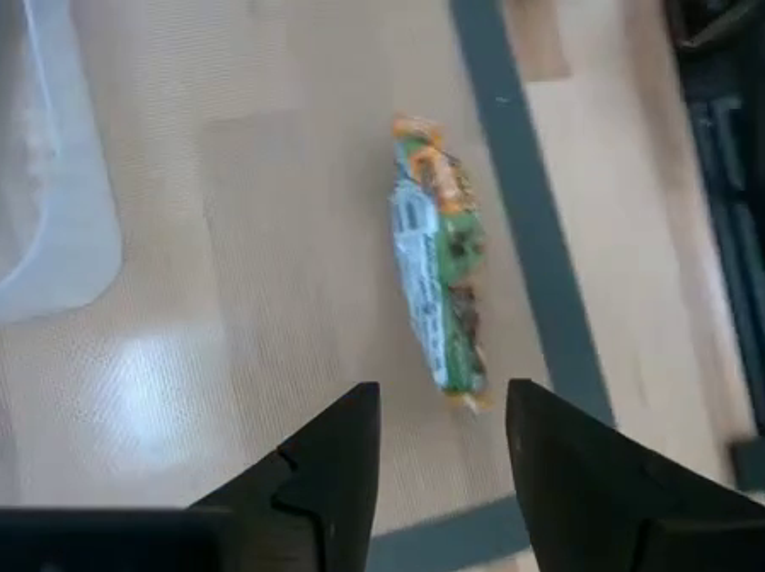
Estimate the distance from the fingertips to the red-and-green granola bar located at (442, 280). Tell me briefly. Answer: My estimate: 12.8 centimetres.
